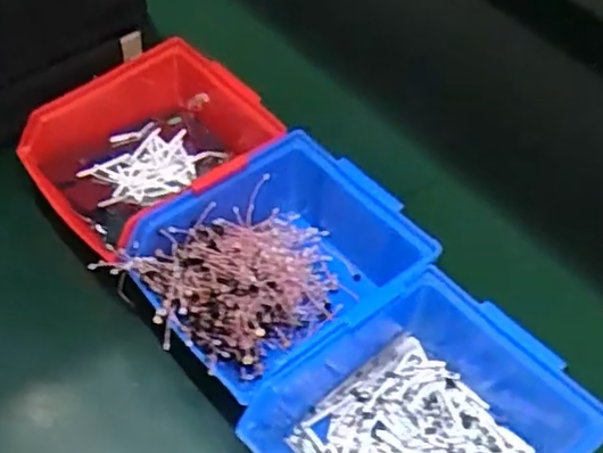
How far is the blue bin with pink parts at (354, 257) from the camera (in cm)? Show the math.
Edge pixels: (213, 373), (412, 223)
Physical size: about 14.6 cm
Apparent size = sqrt((412 - 213)^2 + (373 - 223)^2) = 249 px
Focal length: about 730 px
Distance = focal length * physical size / apparent size = 730 * 14.6 / 249 = 42.8 cm
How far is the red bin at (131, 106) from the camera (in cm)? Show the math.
Edge pixels: (48, 206), (231, 72)
Physical size: about 15.0 cm
Apparent size = sqrt((231 - 48)^2 + (206 - 72)^2) = 227 px
Distance = focal length * physical size / apparent size = 730 * 15.0 / 227 = 48.2 cm
